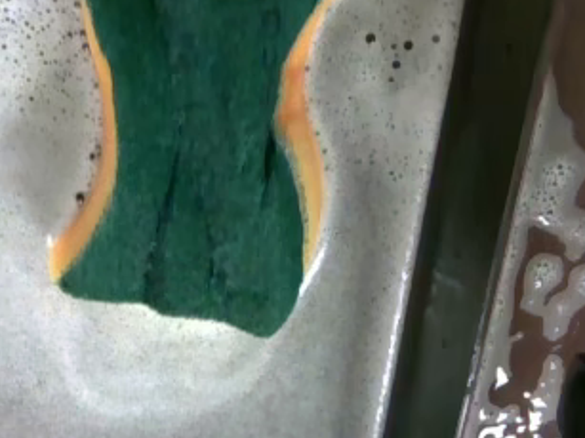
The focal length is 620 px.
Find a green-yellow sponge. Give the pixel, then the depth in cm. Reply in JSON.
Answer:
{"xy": [202, 79], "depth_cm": 15.3}

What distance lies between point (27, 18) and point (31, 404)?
12.2 cm

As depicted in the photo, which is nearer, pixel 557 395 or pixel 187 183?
pixel 187 183

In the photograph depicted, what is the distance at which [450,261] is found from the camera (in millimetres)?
205

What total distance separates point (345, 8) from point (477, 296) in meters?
0.103

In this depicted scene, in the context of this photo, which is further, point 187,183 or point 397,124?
point 397,124

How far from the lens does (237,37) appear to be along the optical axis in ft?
0.491

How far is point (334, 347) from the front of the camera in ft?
0.686

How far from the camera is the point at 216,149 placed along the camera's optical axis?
0.518ft

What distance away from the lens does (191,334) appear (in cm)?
20.1

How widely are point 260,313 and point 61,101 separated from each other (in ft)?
0.272

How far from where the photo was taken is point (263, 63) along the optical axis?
15.2 centimetres

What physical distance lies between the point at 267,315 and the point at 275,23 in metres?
0.079

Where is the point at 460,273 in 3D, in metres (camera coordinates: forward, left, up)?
(0.207, -0.054, -0.017)

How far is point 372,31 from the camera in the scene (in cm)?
18.0

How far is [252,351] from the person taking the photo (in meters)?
0.206

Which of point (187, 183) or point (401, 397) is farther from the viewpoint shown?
point (401, 397)

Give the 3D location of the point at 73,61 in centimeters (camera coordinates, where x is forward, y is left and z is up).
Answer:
(17.1, 6.3, 4.5)
